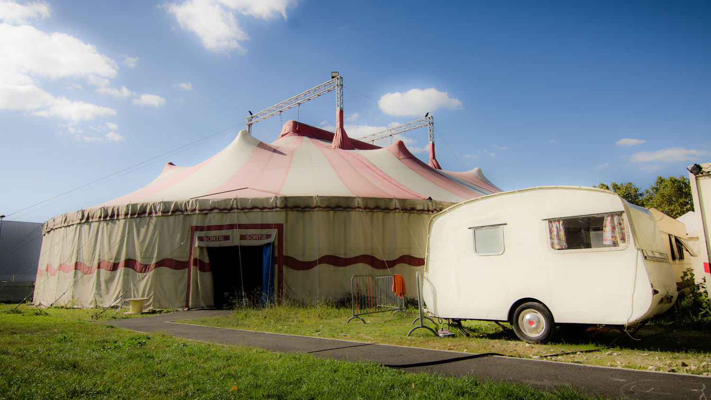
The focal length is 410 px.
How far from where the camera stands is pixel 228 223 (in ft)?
42.4

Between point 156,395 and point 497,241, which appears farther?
point 497,241

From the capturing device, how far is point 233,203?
12.8 meters

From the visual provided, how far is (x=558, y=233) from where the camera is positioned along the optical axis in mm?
6223

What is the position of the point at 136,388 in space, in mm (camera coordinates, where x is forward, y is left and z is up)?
(3686, 1978, -1704)

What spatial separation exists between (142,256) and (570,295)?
1236 centimetres

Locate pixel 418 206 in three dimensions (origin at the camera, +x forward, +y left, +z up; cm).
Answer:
(1380, -212, -23)

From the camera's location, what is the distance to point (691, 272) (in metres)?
8.33

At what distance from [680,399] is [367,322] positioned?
6.51 m

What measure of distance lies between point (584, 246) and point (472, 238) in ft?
5.71

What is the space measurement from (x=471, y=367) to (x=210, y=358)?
3.07 m

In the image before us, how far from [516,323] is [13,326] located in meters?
9.26

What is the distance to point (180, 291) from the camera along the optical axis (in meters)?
12.8

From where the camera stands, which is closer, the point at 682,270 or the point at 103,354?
the point at 103,354

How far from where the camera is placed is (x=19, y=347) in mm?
5309

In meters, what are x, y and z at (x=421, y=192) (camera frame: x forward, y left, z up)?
(15.27, -2.45, 0.29)

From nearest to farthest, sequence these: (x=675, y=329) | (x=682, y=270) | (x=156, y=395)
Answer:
(x=156, y=395) < (x=675, y=329) < (x=682, y=270)

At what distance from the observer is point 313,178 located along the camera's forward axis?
14.9 m

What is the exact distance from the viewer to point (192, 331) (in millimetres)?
8031

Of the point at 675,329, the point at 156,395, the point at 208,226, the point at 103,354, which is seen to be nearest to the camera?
the point at 156,395

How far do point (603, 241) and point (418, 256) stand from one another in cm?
805

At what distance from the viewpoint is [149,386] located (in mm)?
3771
